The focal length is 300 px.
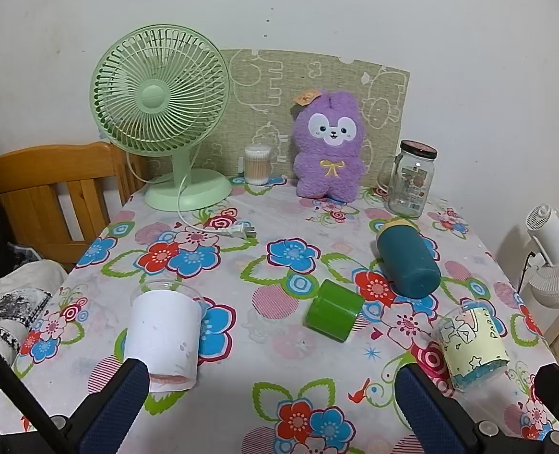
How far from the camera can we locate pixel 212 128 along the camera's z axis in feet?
1.47

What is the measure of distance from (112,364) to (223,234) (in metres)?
0.25

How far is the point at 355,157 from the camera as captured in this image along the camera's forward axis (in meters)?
0.55

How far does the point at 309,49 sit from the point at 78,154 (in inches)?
22.05

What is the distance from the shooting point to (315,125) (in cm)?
53.7

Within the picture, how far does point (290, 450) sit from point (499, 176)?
0.81m

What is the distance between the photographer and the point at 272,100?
1.904 ft

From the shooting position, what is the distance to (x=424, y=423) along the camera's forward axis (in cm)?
7.4

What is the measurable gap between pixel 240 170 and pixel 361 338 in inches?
18.08

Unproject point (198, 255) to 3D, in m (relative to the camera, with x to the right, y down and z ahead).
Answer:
(-0.113, 0.038, 0.401)

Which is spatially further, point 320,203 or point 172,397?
point 320,203

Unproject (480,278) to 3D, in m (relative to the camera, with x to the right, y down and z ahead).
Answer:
(0.332, 0.070, 0.399)

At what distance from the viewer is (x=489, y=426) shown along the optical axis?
5.5 centimetres

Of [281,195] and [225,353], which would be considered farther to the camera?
[281,195]

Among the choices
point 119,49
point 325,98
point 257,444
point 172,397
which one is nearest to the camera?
point 257,444

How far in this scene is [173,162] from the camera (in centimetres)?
53.3

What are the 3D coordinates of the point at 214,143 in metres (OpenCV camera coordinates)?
(-0.141, -0.188, 0.625)

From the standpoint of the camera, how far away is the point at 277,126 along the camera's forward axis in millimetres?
609

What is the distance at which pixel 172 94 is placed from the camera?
372mm

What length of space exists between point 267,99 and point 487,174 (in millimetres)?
584

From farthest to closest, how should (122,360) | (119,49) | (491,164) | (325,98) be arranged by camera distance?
(491,164) > (325,98) > (119,49) > (122,360)

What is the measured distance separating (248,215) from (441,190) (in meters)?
0.49

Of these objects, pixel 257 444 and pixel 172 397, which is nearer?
pixel 257 444
